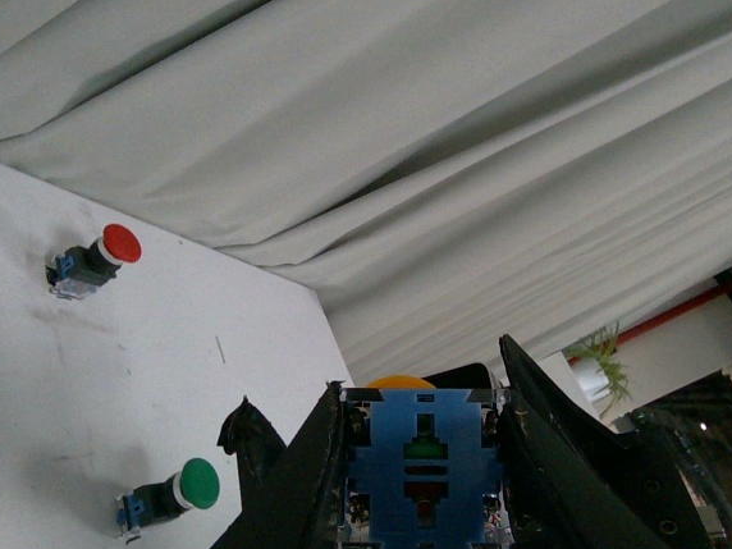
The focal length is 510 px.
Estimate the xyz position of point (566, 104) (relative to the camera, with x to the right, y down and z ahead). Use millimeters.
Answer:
(265, -225, 673)

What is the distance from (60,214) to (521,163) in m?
0.59

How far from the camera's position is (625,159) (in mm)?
854

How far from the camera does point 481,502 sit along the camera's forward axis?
0.293 feet

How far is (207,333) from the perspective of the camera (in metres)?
0.61

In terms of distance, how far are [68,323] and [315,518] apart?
1.463ft

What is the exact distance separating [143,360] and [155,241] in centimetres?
17.6

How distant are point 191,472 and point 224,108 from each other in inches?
12.38

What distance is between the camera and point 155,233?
0.62 meters

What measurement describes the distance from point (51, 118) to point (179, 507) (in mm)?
326

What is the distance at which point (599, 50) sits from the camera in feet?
1.99

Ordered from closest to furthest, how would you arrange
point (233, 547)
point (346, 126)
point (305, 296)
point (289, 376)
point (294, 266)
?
point (233, 547) < point (346, 126) < point (289, 376) < point (294, 266) < point (305, 296)

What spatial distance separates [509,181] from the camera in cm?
76.6

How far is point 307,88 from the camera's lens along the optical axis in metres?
0.50

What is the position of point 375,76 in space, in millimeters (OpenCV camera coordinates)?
(10, -200, 516)

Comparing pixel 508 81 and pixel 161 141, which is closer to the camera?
pixel 161 141

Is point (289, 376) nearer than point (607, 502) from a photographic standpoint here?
No

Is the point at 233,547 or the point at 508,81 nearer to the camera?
the point at 233,547

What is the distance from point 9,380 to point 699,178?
114.4cm

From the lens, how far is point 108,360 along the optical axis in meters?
0.45

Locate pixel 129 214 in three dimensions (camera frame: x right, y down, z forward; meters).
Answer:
(-0.270, -0.069, 0.584)

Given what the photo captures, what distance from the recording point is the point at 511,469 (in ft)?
0.28

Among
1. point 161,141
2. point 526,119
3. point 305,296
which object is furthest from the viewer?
point 305,296
